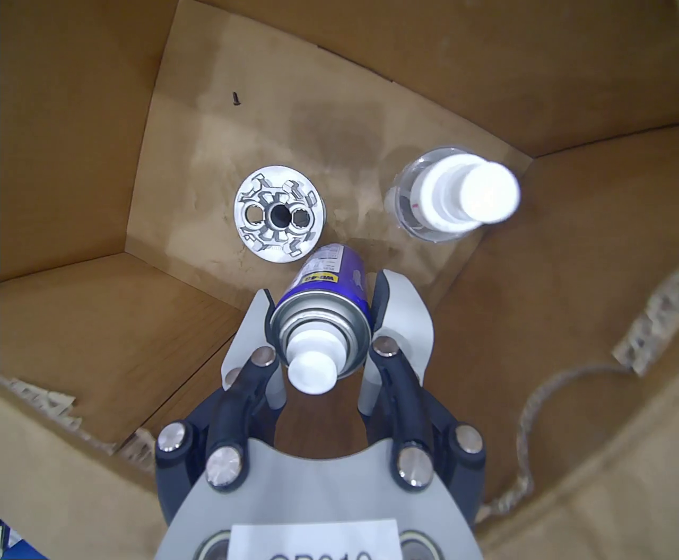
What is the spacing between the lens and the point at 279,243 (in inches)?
6.89

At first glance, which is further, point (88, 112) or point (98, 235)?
point (98, 235)

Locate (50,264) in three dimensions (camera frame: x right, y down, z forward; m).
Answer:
(-0.212, -0.010, 0.188)

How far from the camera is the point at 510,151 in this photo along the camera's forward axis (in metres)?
0.176

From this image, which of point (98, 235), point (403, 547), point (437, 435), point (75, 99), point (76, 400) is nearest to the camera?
point (403, 547)

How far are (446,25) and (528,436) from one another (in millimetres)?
168

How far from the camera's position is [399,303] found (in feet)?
0.330

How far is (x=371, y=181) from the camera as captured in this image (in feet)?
0.651

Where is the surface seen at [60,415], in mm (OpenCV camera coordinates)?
(-127, 66, 115)

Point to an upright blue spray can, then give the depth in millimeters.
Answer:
[330, 280], 109 millimeters

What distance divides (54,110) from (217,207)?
116 mm

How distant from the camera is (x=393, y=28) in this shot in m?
0.118

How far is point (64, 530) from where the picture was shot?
0.126 meters

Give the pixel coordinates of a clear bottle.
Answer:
(457, 197)

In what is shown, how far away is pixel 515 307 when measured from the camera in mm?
132

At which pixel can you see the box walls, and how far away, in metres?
[80,158], 0.175 metres

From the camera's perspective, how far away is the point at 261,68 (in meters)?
0.187

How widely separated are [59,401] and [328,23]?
9.72 inches

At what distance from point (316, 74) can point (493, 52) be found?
0.413 ft

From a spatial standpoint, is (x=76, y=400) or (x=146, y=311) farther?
(x=146, y=311)
